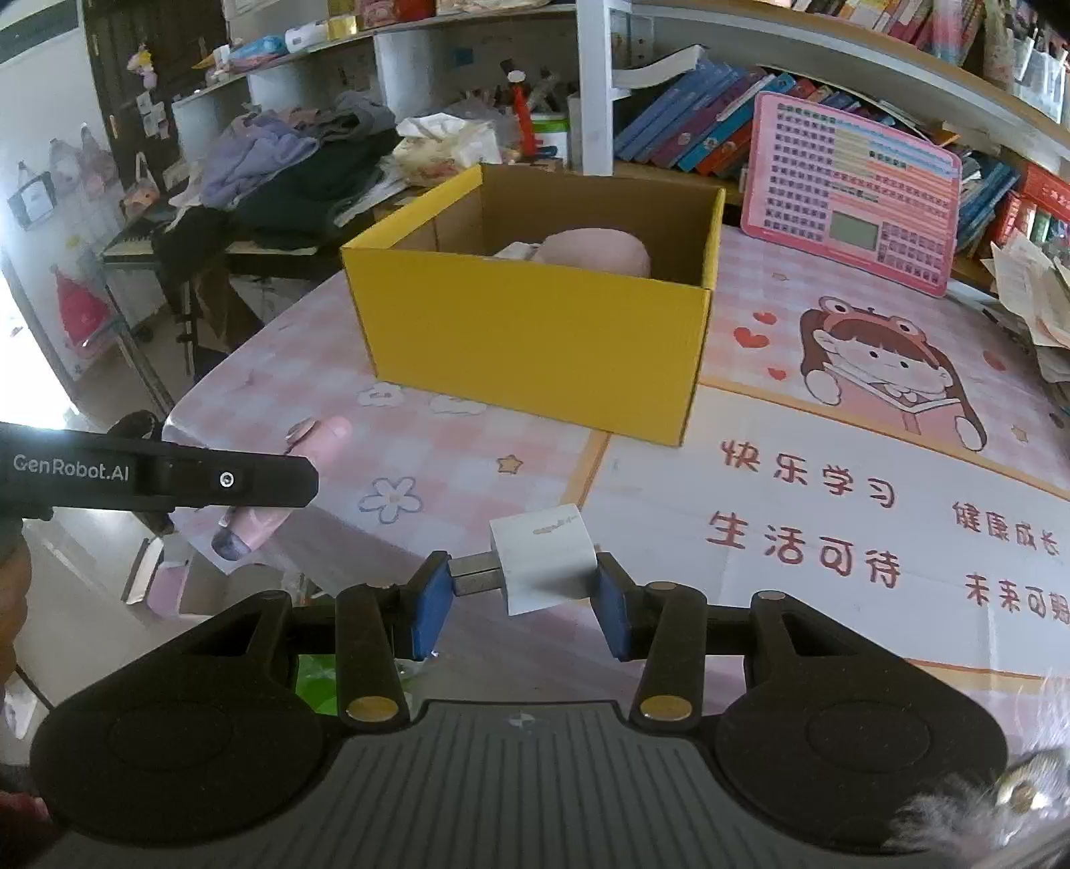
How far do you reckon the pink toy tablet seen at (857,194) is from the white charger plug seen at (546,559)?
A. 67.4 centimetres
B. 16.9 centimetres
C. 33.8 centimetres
A. 67.4 centimetres
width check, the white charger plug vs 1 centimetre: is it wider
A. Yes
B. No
A. Yes
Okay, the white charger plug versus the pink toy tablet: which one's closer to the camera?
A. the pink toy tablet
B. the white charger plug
B. the white charger plug
